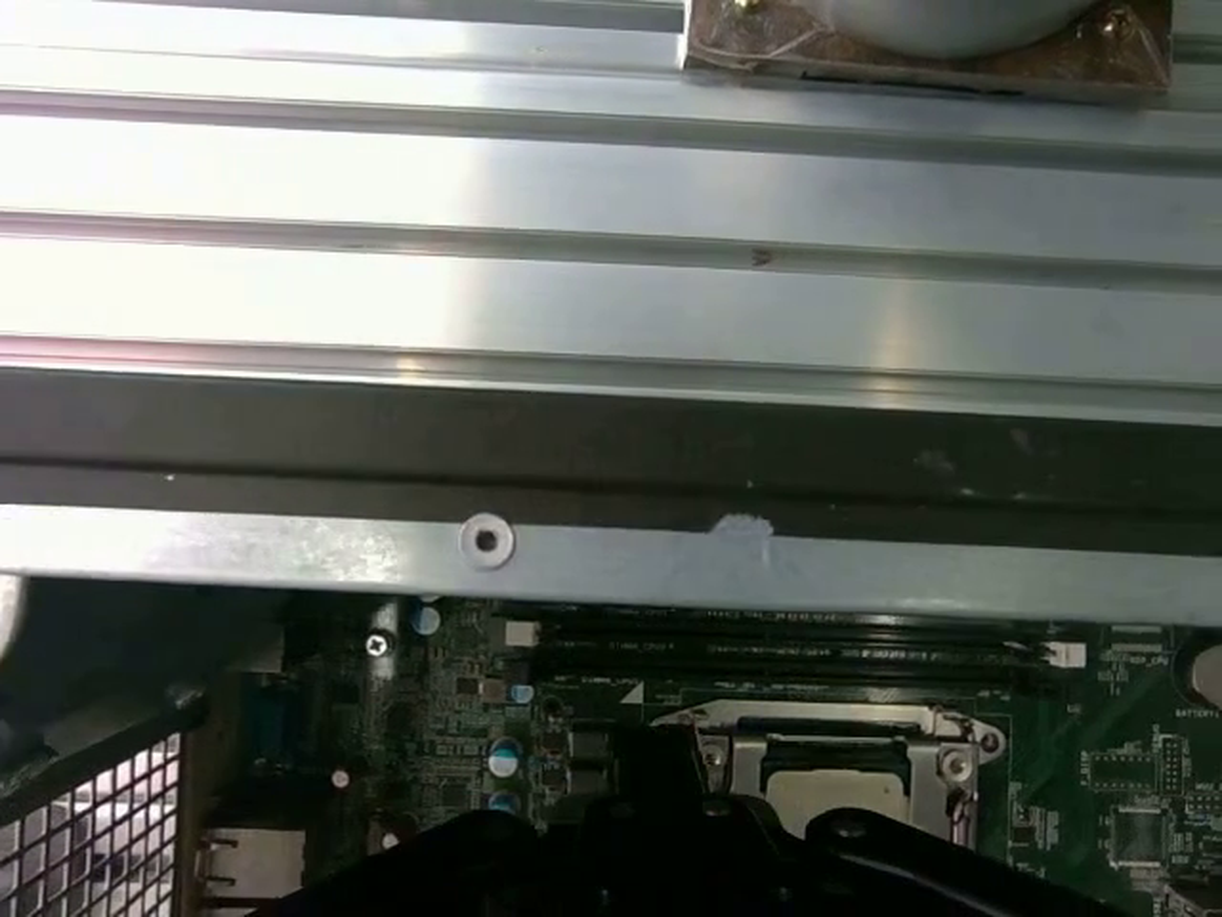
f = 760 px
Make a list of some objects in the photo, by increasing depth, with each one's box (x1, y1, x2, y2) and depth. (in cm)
black metal mesh: [0, 737, 179, 917]; 14.8 cm
black RAM slot: [504, 606, 1050, 655]; 21.0 cm
silver screw: [941, 749, 972, 783]; 21.1 cm
black RAM slot: [533, 644, 1041, 692]; 21.2 cm
silver screw: [365, 632, 391, 657]; 21.2 cm
black RAM slot: [537, 632, 1046, 671]; 21.4 cm
green computer motherboard: [260, 598, 1222, 917]; 21.7 cm

